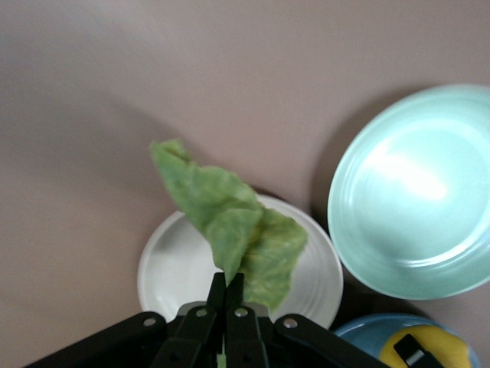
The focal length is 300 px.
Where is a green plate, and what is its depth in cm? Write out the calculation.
Location: (416, 192)
Opposite edges: (408, 96), (408, 299)
Apparent size = 299 - 96 = 203 px
Actual size ~ 19.3 cm
Distance = focal length * actual size / apparent size = 300 * 19.3 / 203 = 28.5 cm
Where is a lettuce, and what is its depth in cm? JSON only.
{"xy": [229, 231], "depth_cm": 14.9}
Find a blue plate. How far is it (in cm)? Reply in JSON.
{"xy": [360, 334], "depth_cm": 30.5}
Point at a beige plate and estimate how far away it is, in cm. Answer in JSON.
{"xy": [172, 268], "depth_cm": 29.7}
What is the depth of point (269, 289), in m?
0.163
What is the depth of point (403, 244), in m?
0.297
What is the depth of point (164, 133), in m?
0.274
